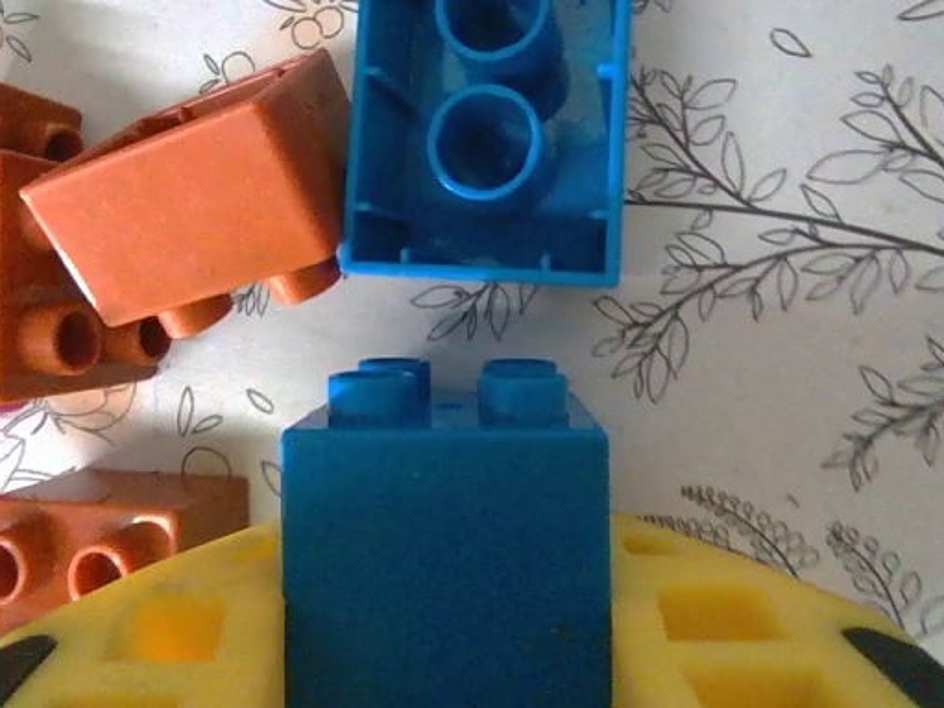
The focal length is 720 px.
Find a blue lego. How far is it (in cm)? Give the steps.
Position in the image: (446, 514)
Endpoints: (283, 540), (608, 540)
Size in pixels = 608 - 283 = 325 px
Real size ≈ 3.2 cm
Distance from the camera = focal length · real size / size in pixels = 720 · 3.2 / 325 = 7.1 cm
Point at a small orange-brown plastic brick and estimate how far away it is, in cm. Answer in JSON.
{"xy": [213, 196], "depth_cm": 7.8}
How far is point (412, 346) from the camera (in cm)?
10.6
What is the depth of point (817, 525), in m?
0.092
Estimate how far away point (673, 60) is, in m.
0.098
